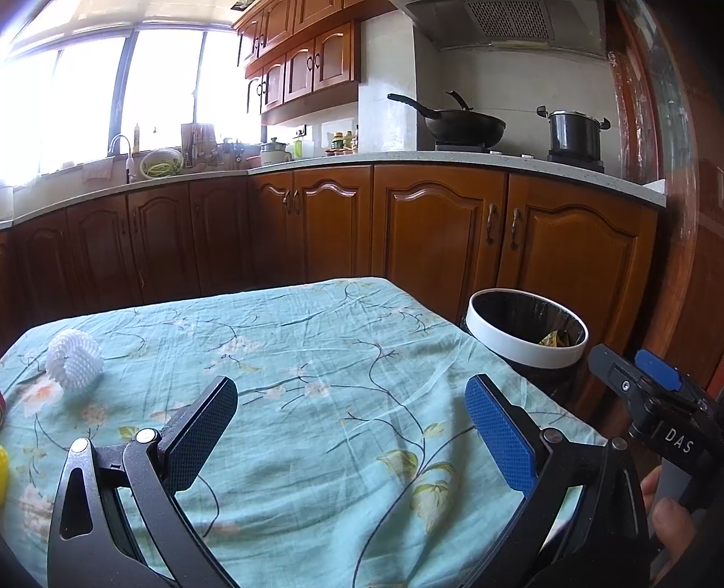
Q1. What depth does the camera see pixel (205,281) at?
A1. approximately 1401mm

Q2. Which is closer to where the photo was taken from, the teal flowered tablecloth at (317,362) or pixel (431,275)?
A2. the teal flowered tablecloth at (317,362)

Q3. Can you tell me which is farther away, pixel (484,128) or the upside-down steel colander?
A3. can't see any upside-down steel colander

Q4. Does this frame include the bin?
A4. yes

Q5. Where in the image can you see the wok?
A5. (466,125)

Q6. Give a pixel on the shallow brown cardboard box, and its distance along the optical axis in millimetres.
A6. can't see any shallow brown cardboard box

